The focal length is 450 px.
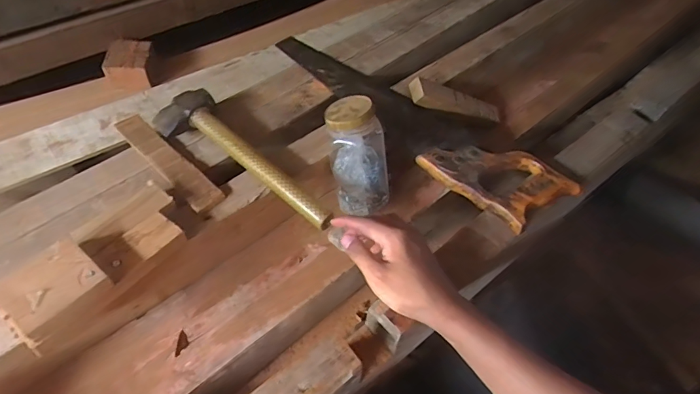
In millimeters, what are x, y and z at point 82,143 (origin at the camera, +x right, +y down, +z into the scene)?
(-473, -94, 790)

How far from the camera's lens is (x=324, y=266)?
592 millimetres

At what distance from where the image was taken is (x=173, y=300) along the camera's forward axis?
57.5 cm

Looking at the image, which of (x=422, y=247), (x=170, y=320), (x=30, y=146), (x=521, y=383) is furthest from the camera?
(x=30, y=146)

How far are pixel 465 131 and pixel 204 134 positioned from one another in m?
0.377

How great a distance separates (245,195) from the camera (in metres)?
0.580

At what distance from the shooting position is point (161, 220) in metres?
0.521

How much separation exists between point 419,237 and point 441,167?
0.126 m

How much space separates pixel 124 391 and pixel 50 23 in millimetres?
751

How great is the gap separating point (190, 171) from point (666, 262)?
3.475 feet

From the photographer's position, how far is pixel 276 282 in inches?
23.01

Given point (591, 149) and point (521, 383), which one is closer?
point (521, 383)

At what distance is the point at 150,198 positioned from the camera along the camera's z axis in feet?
1.772

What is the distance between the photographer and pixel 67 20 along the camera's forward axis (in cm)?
88.2

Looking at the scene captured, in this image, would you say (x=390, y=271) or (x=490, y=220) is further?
(x=490, y=220)

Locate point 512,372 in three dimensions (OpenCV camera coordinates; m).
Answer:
(0.154, 0.166, 0.424)

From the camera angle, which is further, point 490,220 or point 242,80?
point 242,80

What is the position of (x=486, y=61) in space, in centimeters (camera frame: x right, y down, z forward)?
(23.9, -23.8, 78.1)

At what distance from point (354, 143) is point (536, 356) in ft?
1.041

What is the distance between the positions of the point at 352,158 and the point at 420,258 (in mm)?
183

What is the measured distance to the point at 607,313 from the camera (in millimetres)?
834

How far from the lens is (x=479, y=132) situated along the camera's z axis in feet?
2.203

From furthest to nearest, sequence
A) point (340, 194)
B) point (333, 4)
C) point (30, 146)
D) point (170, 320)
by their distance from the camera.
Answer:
point (333, 4) → point (30, 146) → point (340, 194) → point (170, 320)
